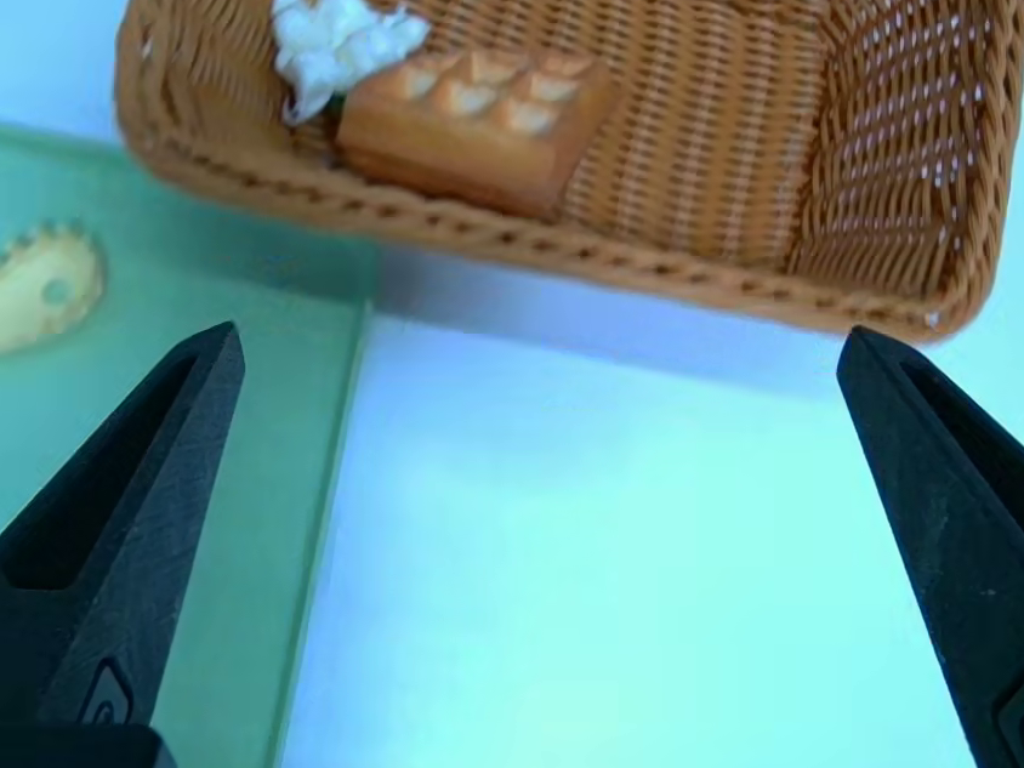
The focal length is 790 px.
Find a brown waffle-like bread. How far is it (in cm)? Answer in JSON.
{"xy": [476, 128], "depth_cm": 27.6}
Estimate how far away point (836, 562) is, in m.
0.335
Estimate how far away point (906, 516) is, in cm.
9.8
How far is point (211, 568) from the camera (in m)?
0.309
